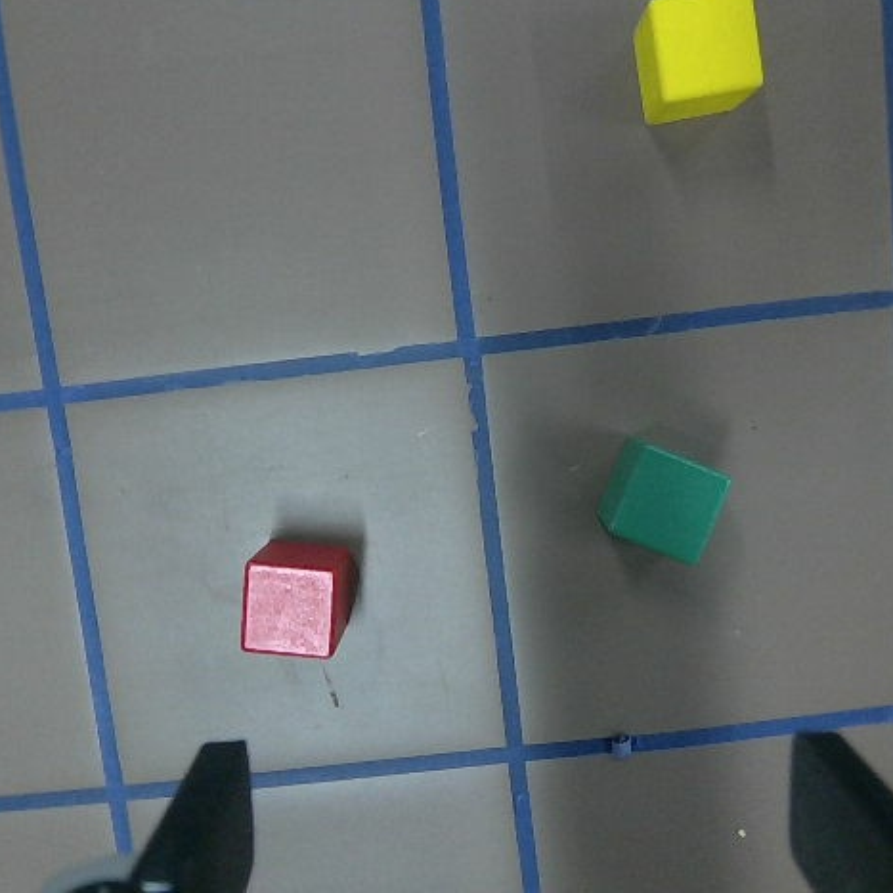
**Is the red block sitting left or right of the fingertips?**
left

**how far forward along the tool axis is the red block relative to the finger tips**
29.5 cm

